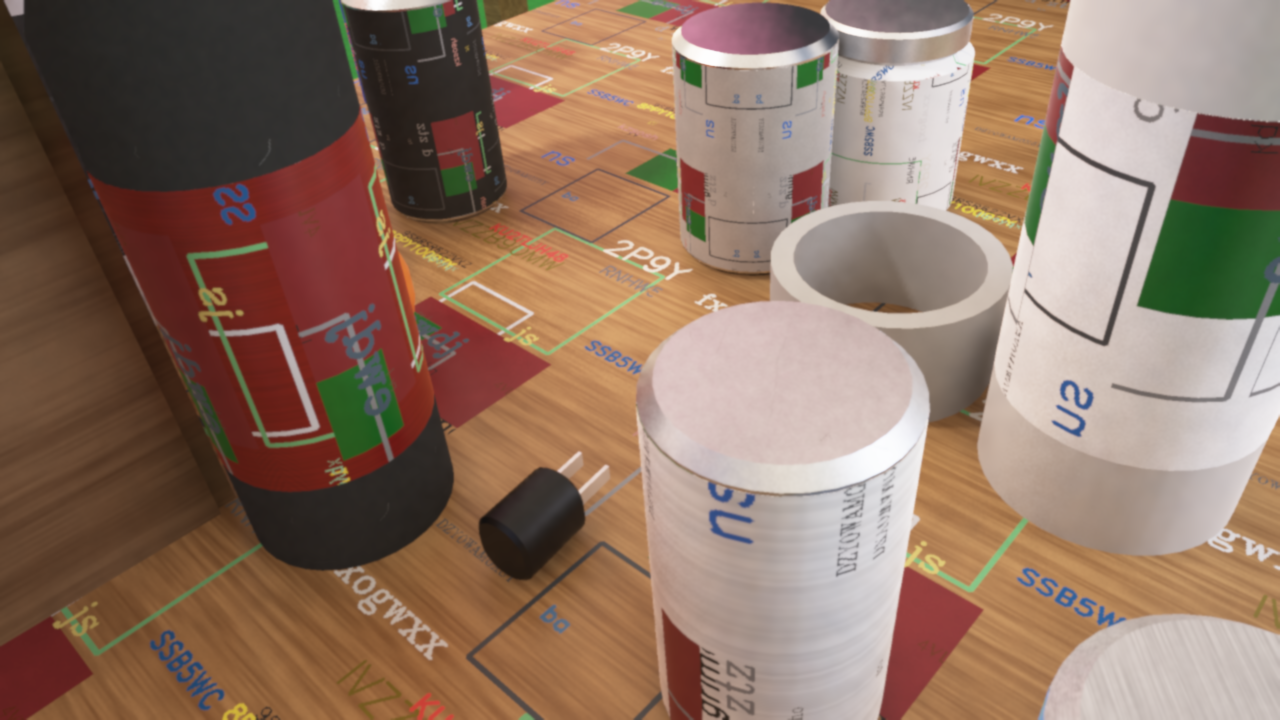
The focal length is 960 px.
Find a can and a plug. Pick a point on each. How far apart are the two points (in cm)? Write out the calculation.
Can: pixel (778, 509), depth ≈ 19.6 cm
Plug: pixel (537, 518), depth ≈ 31.8 cm
Gap across the image ≈ 6.6 cm
Depth gap = 31.8 - 19.6 = 12.2 cm
Total distance = √(gap across the image² + depth gap²) = √(6.6² + 12.2²) = 13.9 cm
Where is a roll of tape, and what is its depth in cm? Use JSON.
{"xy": [910, 276], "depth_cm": 42.9}
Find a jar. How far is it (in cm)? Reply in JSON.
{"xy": [899, 99], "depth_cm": 44.0}
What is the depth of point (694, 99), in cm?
42.1
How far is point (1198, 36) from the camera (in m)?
0.224
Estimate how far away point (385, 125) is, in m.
0.494
